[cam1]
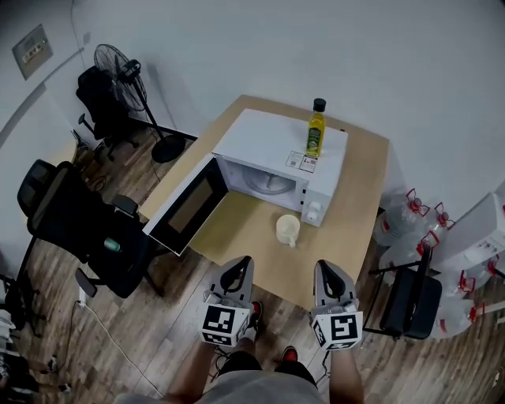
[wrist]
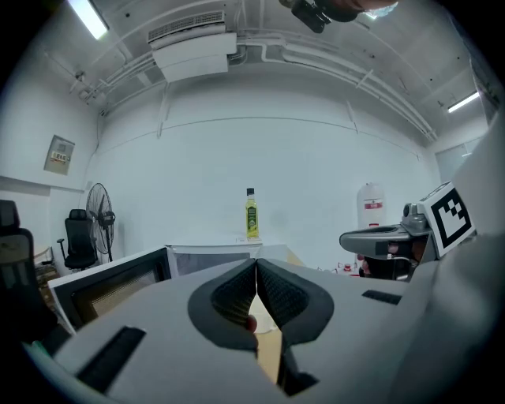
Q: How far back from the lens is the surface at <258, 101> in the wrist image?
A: ~1213 millimetres
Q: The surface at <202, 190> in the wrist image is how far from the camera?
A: ~1090 millimetres
